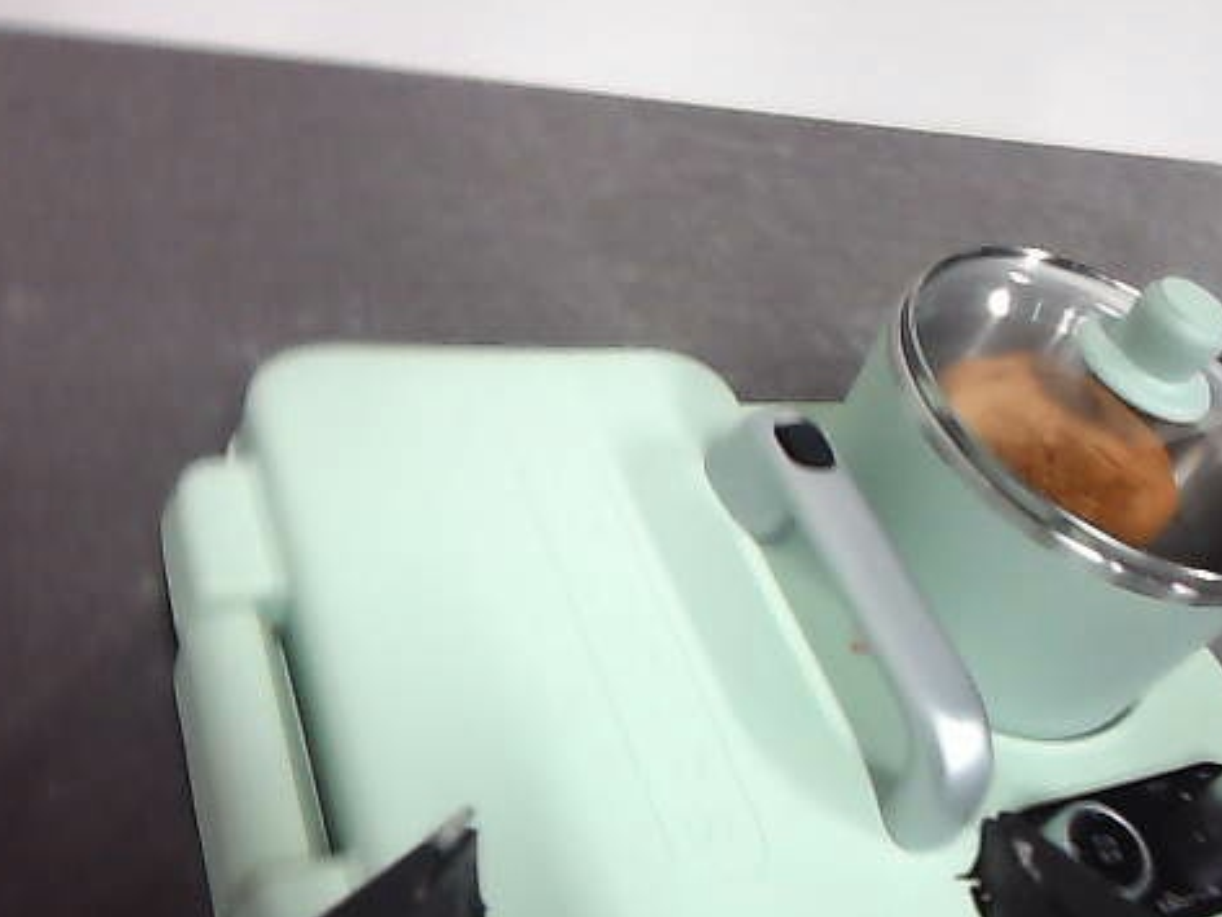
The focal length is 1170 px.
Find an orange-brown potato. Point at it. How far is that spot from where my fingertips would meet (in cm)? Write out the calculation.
Where the fingertips would meet: at (740, 856), depth ~ 12.3 cm
Orange-brown potato: at (1062, 444), depth ~ 39.6 cm
Ahead = object depth - fingertip depth = 39.6 - 12.3 = 27.3 cm
Right of the fingertips ~ 11.0 cm
Down from the fingertips ~ -7.3 cm
Distance = sqrt(ahead**2 + right**2 + down**2) = sqrt(27.3**2 + 11.0**2 + (-7.3)**2) = 30.3 cm
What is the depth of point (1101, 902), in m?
0.098
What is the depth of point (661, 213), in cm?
63.6
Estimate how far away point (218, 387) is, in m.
0.448
